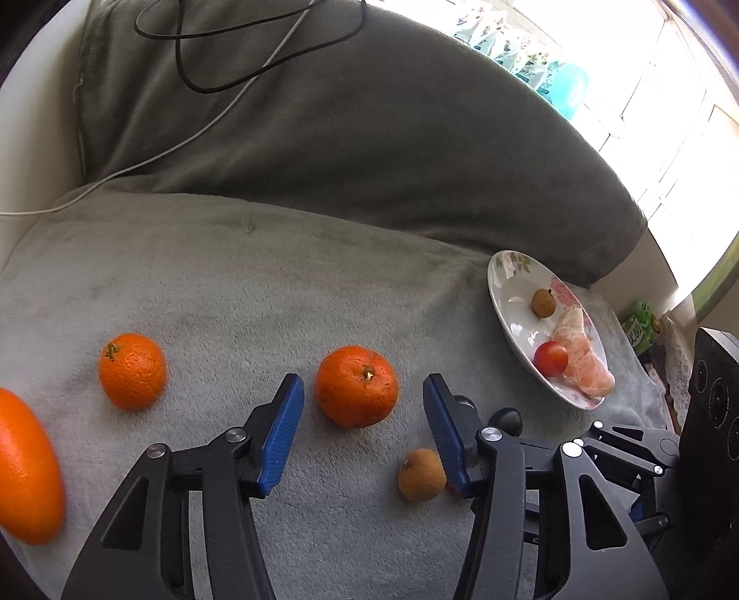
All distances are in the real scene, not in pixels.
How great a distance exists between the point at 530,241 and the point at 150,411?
1.385ft

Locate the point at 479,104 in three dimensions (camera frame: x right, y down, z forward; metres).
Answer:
(0.103, -0.182, 0.191)

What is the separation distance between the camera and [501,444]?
0.228ft

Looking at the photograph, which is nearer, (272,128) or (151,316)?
(151,316)

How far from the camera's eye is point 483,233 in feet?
1.03

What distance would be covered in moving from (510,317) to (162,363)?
26.4 cm

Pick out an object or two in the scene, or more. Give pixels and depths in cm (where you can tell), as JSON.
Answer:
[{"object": "white wall", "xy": [27, 139]}, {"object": "big orange", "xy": [26, 466]}, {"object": "mandarin", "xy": [357, 387], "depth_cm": 12.0}]

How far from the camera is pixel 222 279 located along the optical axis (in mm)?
161

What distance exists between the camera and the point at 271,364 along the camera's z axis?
0.14 m

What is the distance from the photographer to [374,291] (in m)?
0.20

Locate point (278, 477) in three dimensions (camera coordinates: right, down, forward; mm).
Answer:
(-26, 52, 73)

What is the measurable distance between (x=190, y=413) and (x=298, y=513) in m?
0.07

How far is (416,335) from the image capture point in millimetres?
189

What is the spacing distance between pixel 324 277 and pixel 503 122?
0.23 meters

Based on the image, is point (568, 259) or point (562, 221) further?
point (568, 259)

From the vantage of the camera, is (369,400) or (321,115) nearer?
(369,400)

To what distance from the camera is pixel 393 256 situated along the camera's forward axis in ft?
0.76

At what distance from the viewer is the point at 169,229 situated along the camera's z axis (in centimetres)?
16.6
